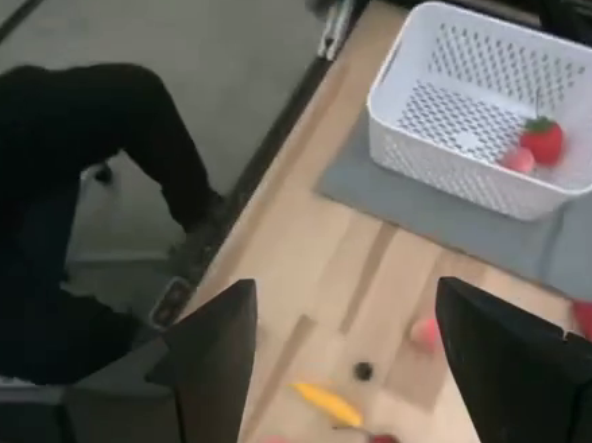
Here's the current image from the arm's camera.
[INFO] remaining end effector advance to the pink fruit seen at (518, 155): 30.9 cm
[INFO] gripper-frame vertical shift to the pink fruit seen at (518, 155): down: 3.2 cm
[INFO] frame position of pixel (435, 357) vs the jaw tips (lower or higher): lower
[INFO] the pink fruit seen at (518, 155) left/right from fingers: right: 18.8 cm
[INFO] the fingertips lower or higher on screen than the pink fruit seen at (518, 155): lower
